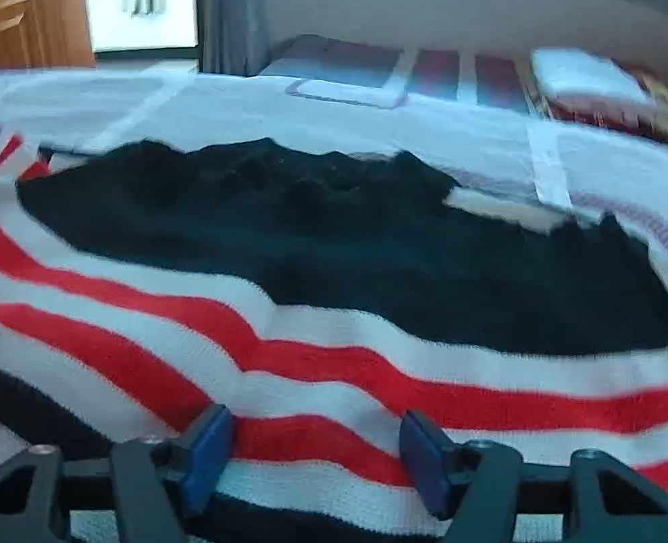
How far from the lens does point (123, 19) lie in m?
3.269

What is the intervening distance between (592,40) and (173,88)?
1729mm

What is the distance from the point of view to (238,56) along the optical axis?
1769 mm

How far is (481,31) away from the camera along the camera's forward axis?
5.470 feet

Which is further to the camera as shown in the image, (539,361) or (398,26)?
(398,26)

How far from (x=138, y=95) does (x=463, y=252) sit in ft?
1.192

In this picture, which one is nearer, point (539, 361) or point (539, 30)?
point (539, 361)

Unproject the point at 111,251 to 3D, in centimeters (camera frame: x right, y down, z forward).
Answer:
(-11.0, -1.1, 23.1)

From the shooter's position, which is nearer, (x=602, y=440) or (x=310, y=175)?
(x=602, y=440)

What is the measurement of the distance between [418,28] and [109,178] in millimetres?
1732

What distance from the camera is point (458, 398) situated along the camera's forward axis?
0.568ft

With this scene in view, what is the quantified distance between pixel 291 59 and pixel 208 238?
147.6 centimetres

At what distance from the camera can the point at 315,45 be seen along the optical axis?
170.4 cm

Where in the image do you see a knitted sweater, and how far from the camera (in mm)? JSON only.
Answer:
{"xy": [328, 375], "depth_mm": 173}

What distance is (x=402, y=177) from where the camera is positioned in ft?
1.028

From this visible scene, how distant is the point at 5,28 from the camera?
1620mm

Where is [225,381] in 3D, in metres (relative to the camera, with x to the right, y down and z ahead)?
(-0.037, 0.037, 0.164)

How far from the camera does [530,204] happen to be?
0.306 metres
